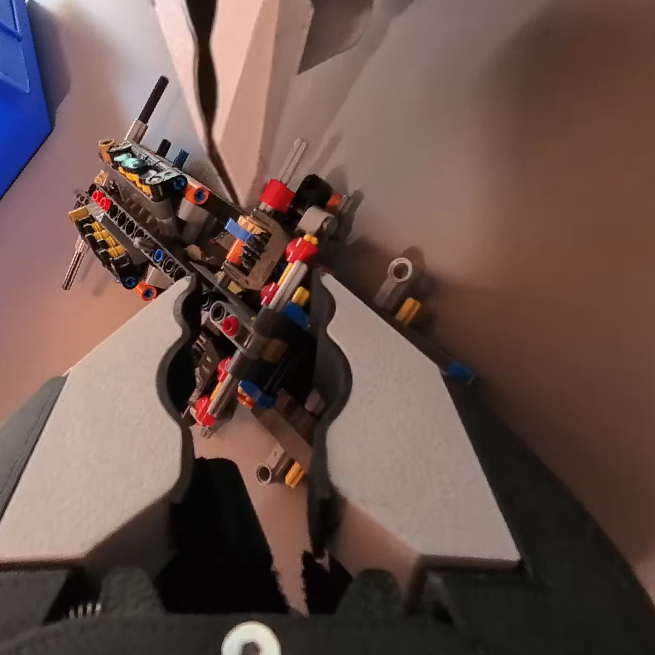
The lego model at x=210, y=241 is farther from the camera than the table at x=605, y=192 by 5.2 cm.
Between the surface at x=552, y=253 and the surface at x=384, y=550, the object deeper in the scene is the surface at x=552, y=253.
The surface at x=565, y=506 and the surface at x=271, y=360 differ in depth, and the closer of them is the surface at x=565, y=506.
The Euclidean distance from the table at x=605, y=192 to the lego model at x=210, y=241 measures 12.9 cm.
From the viewpoint of this photo, the surface at x=259, y=238 is 15.3 cm away.
The actual distance between the surface at x=565, y=506 and the surface at x=384, y=550 is close to 2.8 cm.
